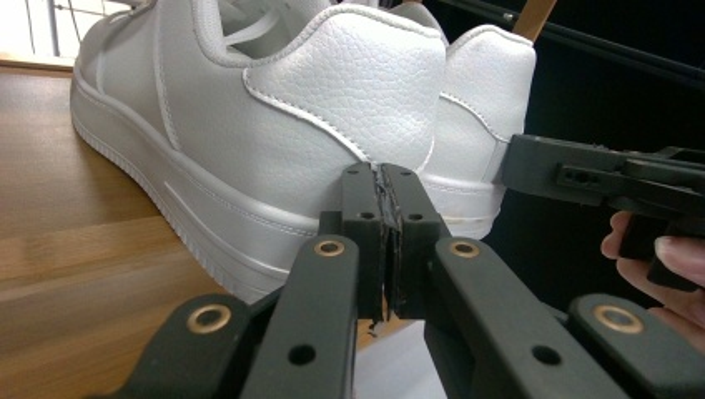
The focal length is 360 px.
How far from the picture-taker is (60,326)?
0.287m

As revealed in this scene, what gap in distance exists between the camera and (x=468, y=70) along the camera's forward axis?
171mm

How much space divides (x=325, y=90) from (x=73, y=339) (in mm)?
308

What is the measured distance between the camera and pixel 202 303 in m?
0.062

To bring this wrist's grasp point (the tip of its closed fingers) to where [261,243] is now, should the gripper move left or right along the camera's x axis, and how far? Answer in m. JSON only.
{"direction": "left", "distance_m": 0.041}

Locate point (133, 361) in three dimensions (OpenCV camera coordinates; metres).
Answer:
(-0.172, 0.127, 0.281)

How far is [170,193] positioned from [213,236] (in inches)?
1.26

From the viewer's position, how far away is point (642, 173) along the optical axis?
5.60 inches

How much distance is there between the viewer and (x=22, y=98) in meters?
0.208

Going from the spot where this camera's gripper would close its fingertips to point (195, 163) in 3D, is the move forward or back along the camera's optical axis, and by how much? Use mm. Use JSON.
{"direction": "forward", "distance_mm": 19}

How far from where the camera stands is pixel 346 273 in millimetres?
68

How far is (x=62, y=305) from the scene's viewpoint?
0.991 feet

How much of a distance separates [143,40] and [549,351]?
0.177 meters

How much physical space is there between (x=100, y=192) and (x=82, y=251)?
1.64 inches

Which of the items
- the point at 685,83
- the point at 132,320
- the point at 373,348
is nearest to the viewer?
the point at 132,320

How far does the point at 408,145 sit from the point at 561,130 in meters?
1.079

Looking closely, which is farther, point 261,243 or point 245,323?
point 261,243

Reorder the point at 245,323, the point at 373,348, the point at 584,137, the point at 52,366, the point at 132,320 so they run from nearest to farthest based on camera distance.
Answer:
the point at 245,323, the point at 52,366, the point at 132,320, the point at 373,348, the point at 584,137

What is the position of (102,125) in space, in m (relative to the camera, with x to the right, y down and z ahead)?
(-0.123, -0.037, 0.176)

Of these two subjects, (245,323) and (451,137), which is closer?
(245,323)

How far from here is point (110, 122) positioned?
171 mm

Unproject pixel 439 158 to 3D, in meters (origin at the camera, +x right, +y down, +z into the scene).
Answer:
(0.041, -0.019, 0.169)

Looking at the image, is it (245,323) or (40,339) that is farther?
(40,339)

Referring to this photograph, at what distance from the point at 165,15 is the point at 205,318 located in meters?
0.118

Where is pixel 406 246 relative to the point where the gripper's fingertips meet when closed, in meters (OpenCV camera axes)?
(0.003, 0.009, -0.026)

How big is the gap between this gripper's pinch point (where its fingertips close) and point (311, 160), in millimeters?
28

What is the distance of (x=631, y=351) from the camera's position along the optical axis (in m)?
0.050
